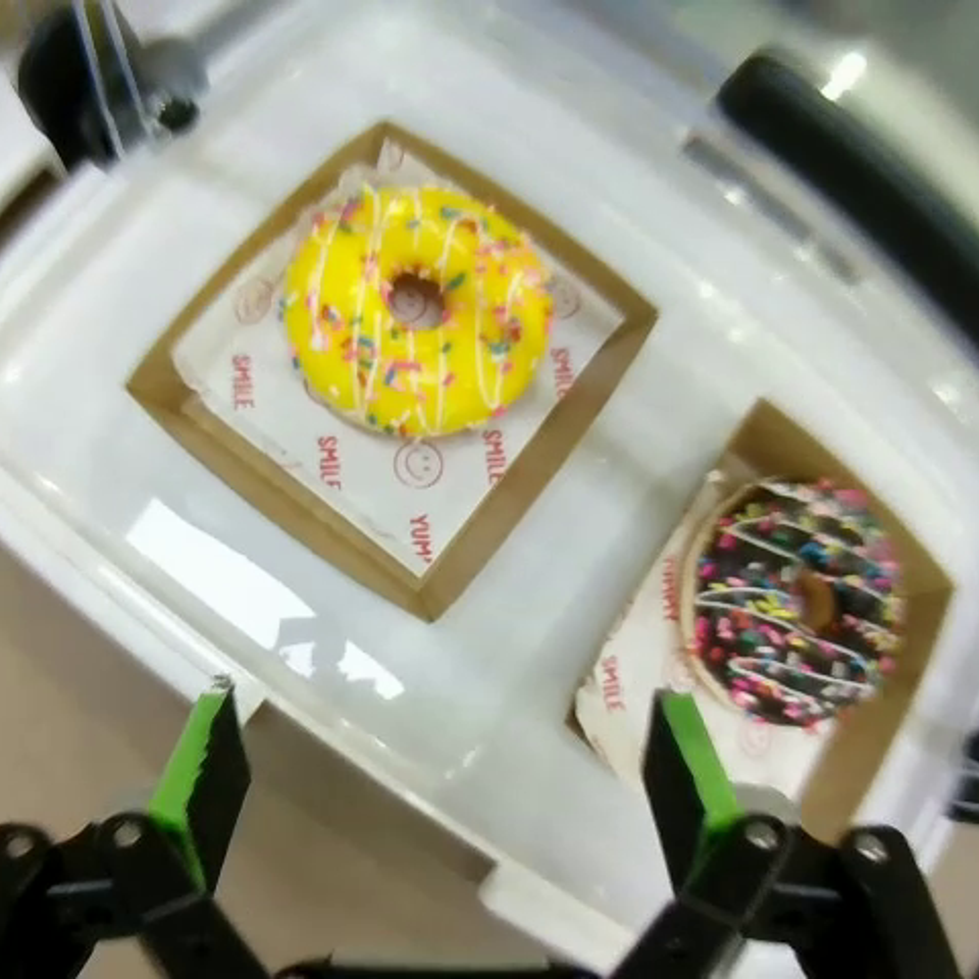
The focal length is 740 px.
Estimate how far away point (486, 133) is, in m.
0.29
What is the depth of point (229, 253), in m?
0.27
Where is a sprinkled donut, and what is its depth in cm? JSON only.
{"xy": [792, 606], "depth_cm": 23.5}
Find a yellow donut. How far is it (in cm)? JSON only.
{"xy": [398, 378], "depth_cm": 23.7}
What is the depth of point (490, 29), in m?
0.30
